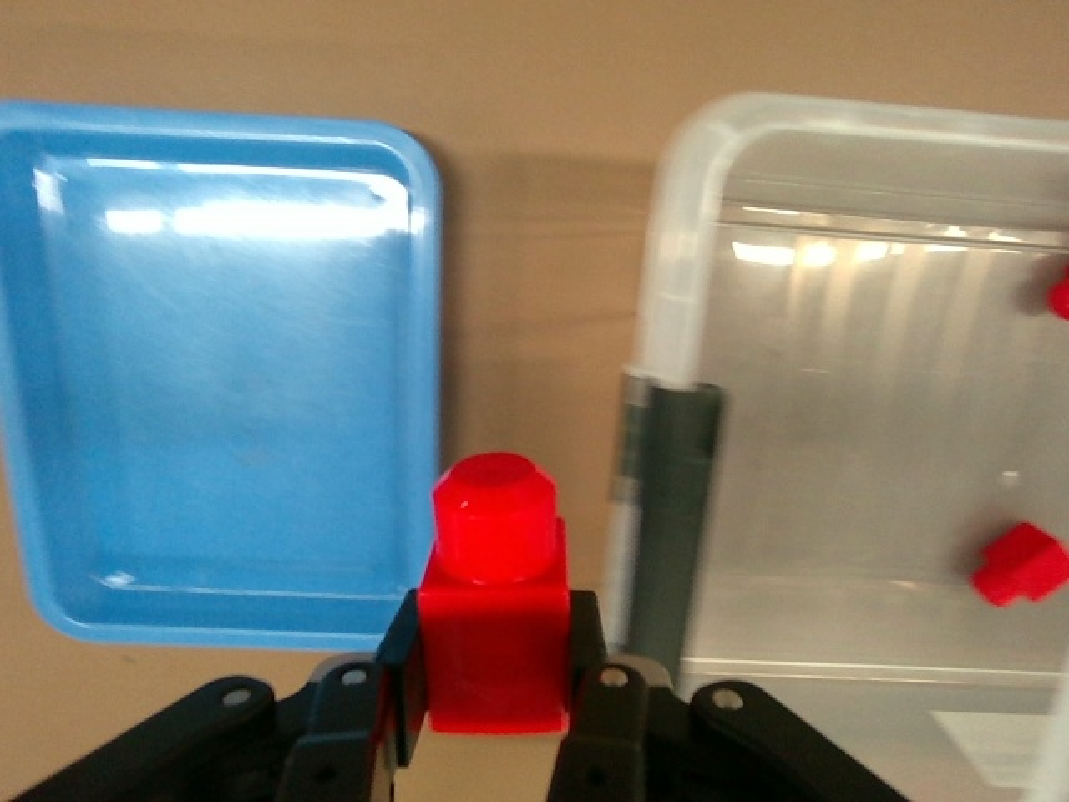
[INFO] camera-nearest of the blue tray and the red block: The red block
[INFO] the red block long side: 6.1 cm
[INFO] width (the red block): 3.2 cm
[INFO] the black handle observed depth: 25.5 cm
